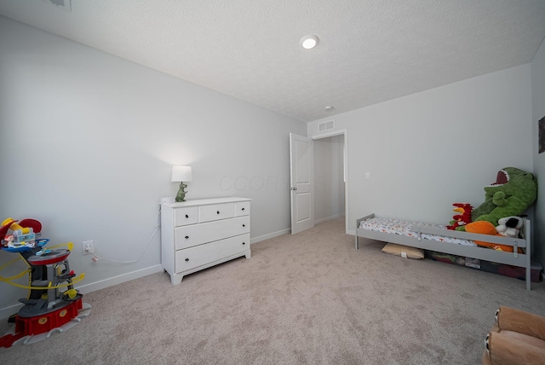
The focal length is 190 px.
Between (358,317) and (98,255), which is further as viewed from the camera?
(98,255)

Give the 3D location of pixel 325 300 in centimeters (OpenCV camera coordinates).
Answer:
(48, 106, 171)

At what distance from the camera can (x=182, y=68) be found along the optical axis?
2299 millimetres

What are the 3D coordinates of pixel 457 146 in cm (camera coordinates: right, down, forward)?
(263, -51, 270)

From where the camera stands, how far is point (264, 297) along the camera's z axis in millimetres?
1777

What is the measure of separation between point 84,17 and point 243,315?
9.14 feet

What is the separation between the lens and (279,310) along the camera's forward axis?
5.21ft

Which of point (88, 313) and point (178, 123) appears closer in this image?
point (88, 313)

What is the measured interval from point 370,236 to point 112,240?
3261 mm

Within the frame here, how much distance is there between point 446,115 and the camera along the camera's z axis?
2.76 meters

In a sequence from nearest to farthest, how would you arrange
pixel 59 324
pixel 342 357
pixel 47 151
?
1. pixel 342 357
2. pixel 59 324
3. pixel 47 151

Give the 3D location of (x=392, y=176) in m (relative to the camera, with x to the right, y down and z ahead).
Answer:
(2.07, -0.10, 3.30)

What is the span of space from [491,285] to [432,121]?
219cm

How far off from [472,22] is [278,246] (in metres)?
3.29

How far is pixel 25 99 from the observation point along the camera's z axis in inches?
64.5

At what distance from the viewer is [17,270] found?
1.60 metres

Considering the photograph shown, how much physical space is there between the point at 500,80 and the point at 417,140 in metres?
1.04

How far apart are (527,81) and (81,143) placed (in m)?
4.97

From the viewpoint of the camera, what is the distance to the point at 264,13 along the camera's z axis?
1534 millimetres

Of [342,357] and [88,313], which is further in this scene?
[88,313]

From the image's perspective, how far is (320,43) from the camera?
6.13ft

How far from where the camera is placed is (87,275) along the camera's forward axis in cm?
190

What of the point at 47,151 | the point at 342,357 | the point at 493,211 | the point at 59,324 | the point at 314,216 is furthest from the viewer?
the point at 314,216
